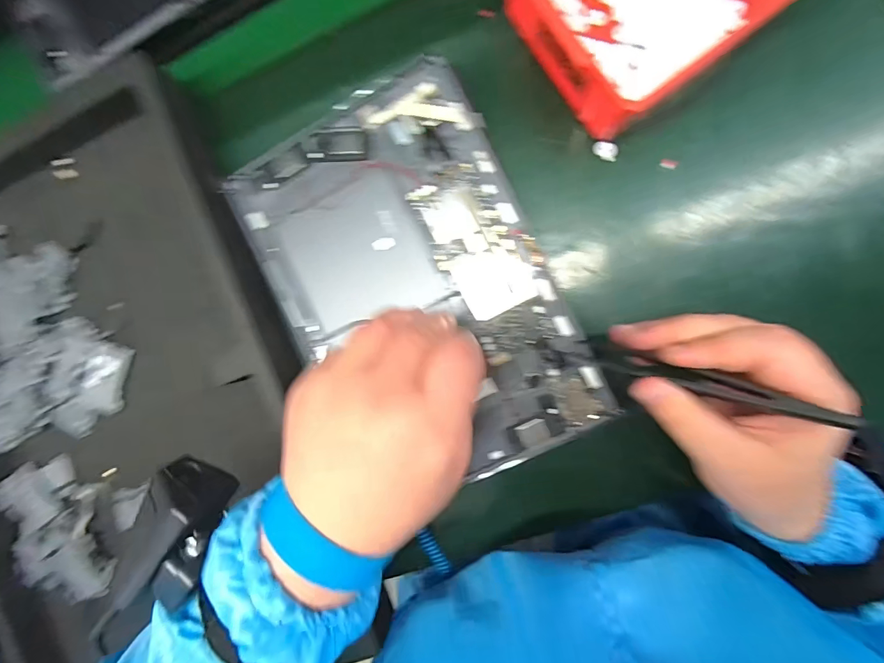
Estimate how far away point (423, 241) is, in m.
0.271
